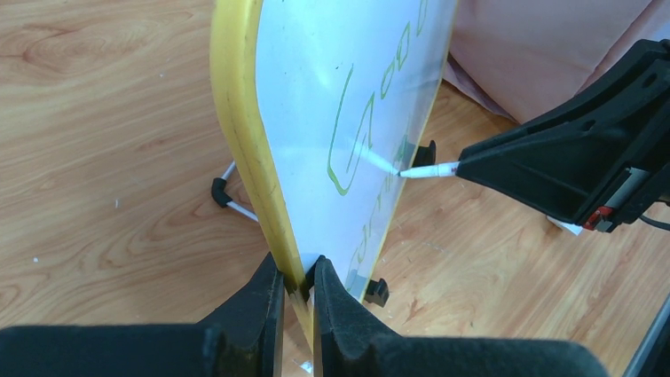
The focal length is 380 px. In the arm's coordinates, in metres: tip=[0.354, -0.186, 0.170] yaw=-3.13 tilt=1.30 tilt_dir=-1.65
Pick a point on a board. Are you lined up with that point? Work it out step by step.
Board: pixel (326, 66)
Spot straight below the gripper: (298, 264)
Offset right in the image ≈ -0.015 m (as if seen from straight overhead; perspective puts the point's pixel right of the landing spot)
Offset up in the image ≈ 0.034 m
Image right, in the arm's axes = (cos(yaw), sin(yaw)) = (cos(-3.13), sin(-3.13)) = (-1.000, -0.012)
Image up, in the arm's axes = (-sin(yaw), cos(yaw)) = (0.012, -1.000)
Move = offset right · image right + offset up · image up = -0.015 · (-1.000, -0.012) + 0.034 · (0.012, -1.000) = (0.015, -0.034) m
Goal = tip + move = (0.354, -0.186) + (0.015, -0.034) = (0.369, -0.220) m
Distance to move = √(0.015² + (-0.034)²) = 0.037 m
Lined up (within 0.02 m)? 0.037 ≥ 0.02, so no
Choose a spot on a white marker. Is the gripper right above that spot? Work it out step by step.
White marker: pixel (444, 168)
Spot straight below the gripper: (298, 264)
Offset right in the image ≈ 0.130 m
Offset up in the image ≈ 0.104 m
Image right, in the arm's axes = (cos(yaw), sin(yaw)) = (cos(-3.13), sin(-3.13)) = (-1.000, -0.012)
Image up, in the arm's axes = (-sin(yaw), cos(yaw)) = (0.012, -1.000)
Move = offset right · image right + offset up · image up = 0.130 · (-1.000, -0.012) + 0.104 · (0.012, -1.000) = (-0.129, -0.106) m
Goal = tip + move = (0.354, -0.186) + (-0.129, -0.106) = (0.225, -0.292) m
Distance to move = √((-0.129)² + (-0.106)²) = 0.167 m
Lined up (within 0.02 m)? 0.167 ≥ 0.02, so no
